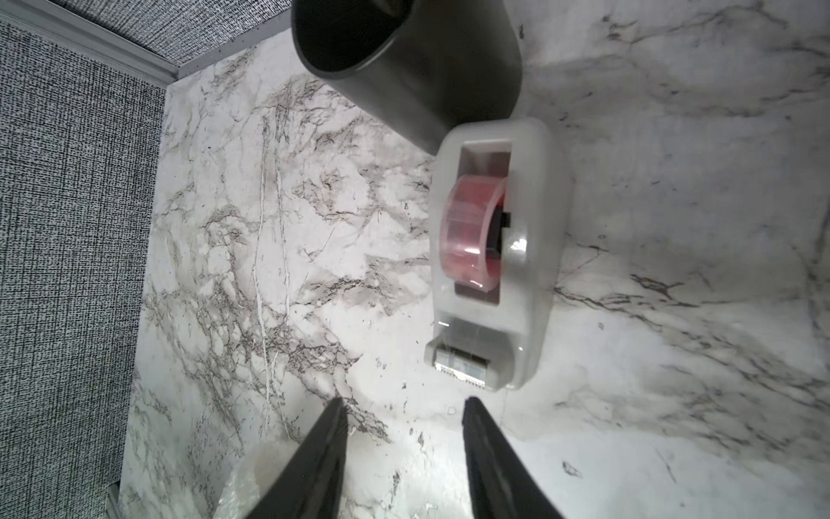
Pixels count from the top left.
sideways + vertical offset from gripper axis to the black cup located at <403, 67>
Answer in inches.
left 0.1 / up 3.8
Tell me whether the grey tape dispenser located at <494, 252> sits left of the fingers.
No.
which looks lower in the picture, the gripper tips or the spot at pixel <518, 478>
The spot at pixel <518, 478>.
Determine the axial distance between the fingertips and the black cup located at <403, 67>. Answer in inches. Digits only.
2.5
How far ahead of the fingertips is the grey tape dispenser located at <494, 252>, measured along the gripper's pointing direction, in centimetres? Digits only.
4.7
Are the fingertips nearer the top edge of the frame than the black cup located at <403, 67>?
No.
